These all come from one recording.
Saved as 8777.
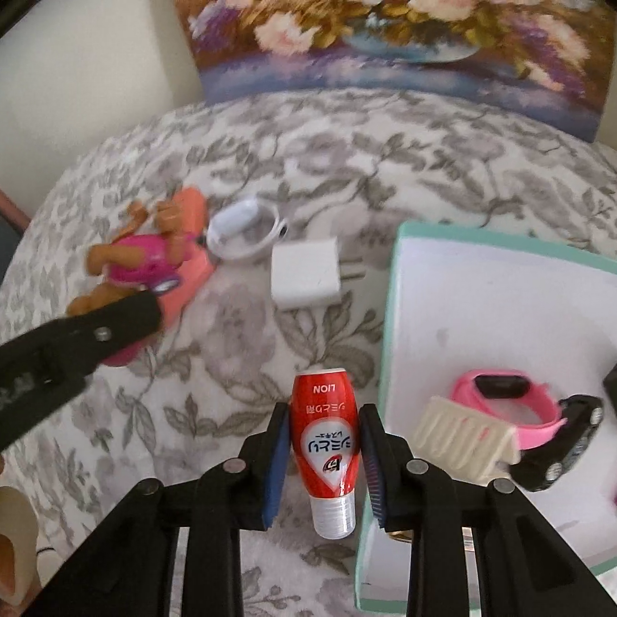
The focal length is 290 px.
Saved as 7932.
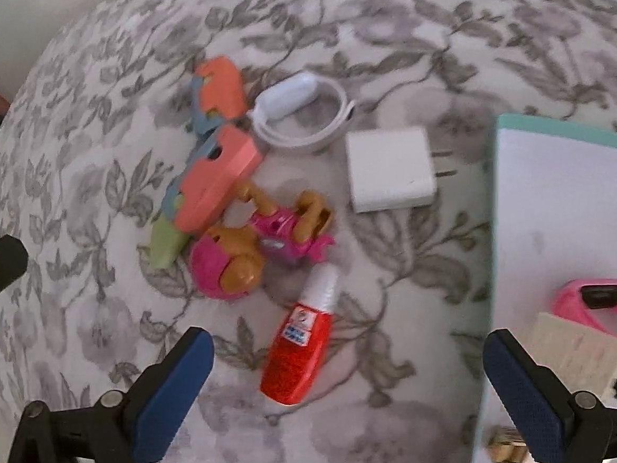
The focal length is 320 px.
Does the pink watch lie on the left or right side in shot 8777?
right
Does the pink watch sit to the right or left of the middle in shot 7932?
right
